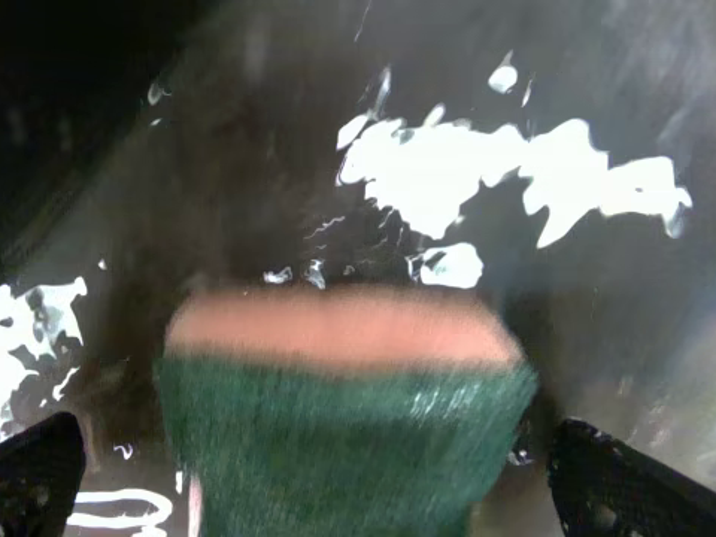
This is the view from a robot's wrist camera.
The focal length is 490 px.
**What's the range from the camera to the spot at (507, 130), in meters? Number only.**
0.087

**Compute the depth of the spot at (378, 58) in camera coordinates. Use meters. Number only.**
0.082

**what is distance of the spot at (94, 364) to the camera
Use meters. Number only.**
0.090

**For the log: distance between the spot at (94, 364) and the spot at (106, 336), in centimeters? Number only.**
0.7

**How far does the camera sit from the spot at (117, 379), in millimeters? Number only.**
91

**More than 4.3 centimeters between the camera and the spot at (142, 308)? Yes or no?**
Yes.

